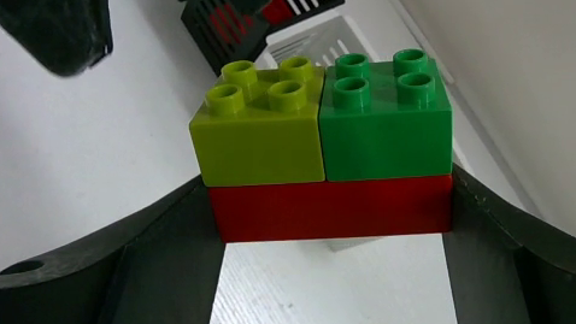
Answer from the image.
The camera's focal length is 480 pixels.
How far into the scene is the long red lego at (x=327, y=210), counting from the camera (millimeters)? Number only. 126
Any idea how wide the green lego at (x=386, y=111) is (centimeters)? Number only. 3.1
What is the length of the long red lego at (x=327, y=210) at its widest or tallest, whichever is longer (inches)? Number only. 2.5
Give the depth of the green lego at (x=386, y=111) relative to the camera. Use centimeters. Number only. 11.4
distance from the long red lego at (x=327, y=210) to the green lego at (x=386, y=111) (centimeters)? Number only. 3.2
